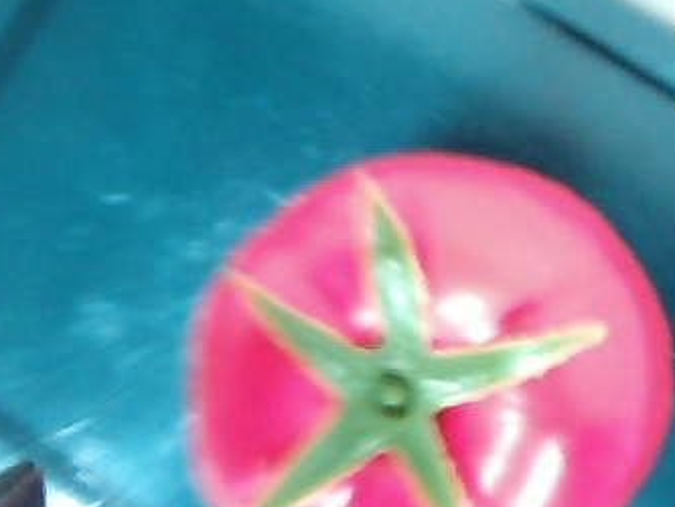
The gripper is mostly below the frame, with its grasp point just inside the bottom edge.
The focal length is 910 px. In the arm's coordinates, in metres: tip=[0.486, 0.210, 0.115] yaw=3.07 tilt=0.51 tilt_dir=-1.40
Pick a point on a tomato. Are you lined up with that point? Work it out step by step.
Tomato: at (430, 351)
Going straight down, the gripper lands at: (396, 480)
Gap right in the picture ≈ 0.005 m
Gap up in the picture ≈ 0.019 m
Picture right, in the arm's axes = (cos(yaw), sin(yaw)) = (cos(3.07), sin(3.07)) = (-0.997, 0.072)
Picture up, in the arm's axes = (-sin(yaw), cos(yaw)) = (-0.072, -0.997)
Move = gap right × picture right + gap up × picture up = 0.005 × (-0.997, 0.072) + 0.019 × (-0.072, -0.997) = (-0.006, -0.019) m
New position = tip + move = (0.486, 0.210) + (-0.006, -0.019) = (0.480, 0.191) m
Length of the move = √((-0.006)² + (-0.019)²) = 0.01992 m
Lined up (within 0.02 m)? 0.01992 < 0.02, so yes
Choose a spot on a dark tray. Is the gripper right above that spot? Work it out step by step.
Dark tray: at (240, 7)
Going straight down, the gripper lands at: (396, 480)
Gap right in the picture ≈ -0.041 m
Gap up in the picture ≈ 0.096 m
Picture right, in the arm's axes = (cos(yaw), sin(yaw)) = (cos(3.07), sin(3.07)) = (-0.997, 0.072)
Picture up, in the arm's axes = (-sin(yaw), cos(yaw)) = (-0.072, -0.997)
Move = gap right × picture right + gap up × picture up = -0.041 × (-0.997, 0.072) + 0.096 × (-0.072, -0.997) = (0.034, -0.099) m
New position = tip + move = (0.486, 0.210) + (0.034, -0.099) = (0.520, 0.111) m
Length of the move = √(0.034² + (-0.099)²) = 0.105 m
Lined up (within 0.02 m)? 0.105 ≥ 0.02, so no
